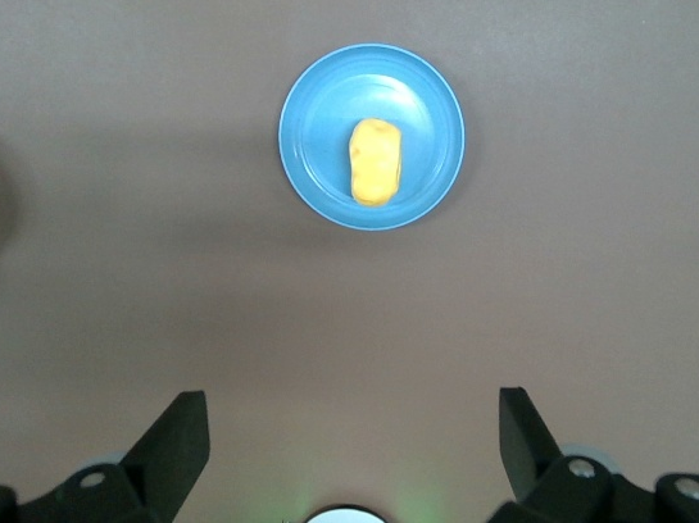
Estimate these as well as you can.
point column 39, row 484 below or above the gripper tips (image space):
below
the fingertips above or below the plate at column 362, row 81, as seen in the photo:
below
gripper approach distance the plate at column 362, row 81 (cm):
39
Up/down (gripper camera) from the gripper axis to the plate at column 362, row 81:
up
